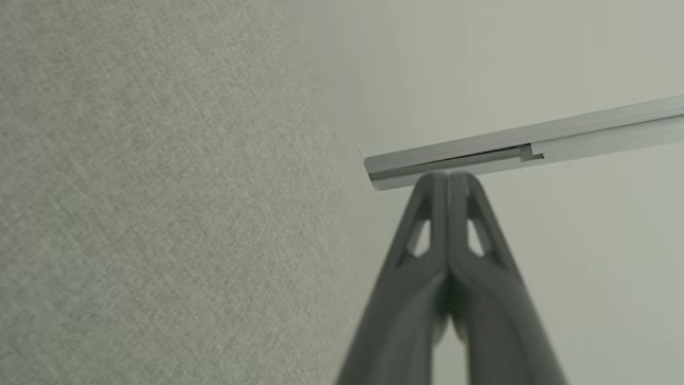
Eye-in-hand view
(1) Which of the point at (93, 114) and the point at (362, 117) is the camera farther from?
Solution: the point at (362, 117)
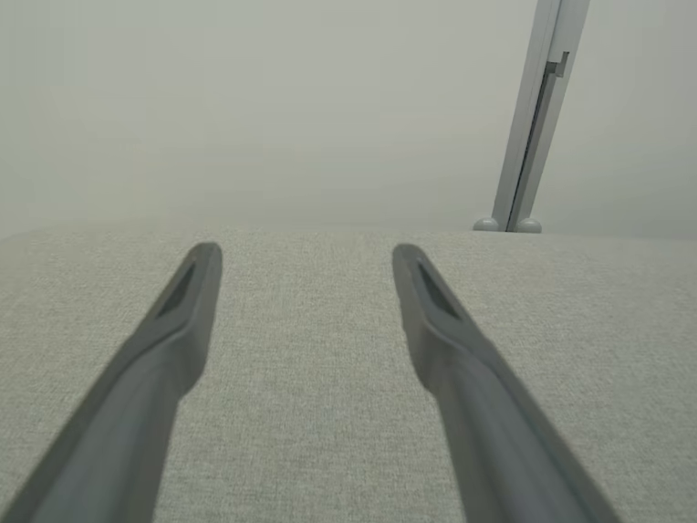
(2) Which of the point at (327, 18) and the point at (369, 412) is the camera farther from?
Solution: the point at (327, 18)
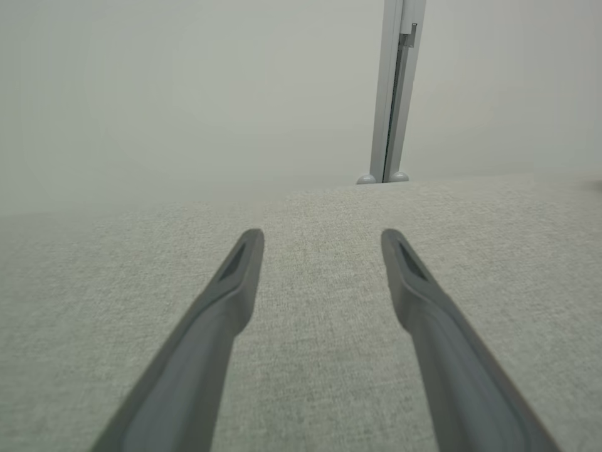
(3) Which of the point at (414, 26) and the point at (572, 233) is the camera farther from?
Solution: the point at (414, 26)
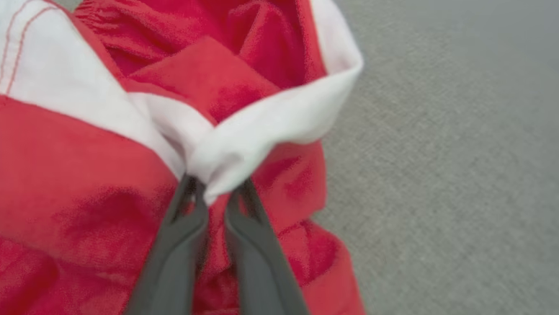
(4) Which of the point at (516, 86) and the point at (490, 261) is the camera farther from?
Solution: the point at (516, 86)
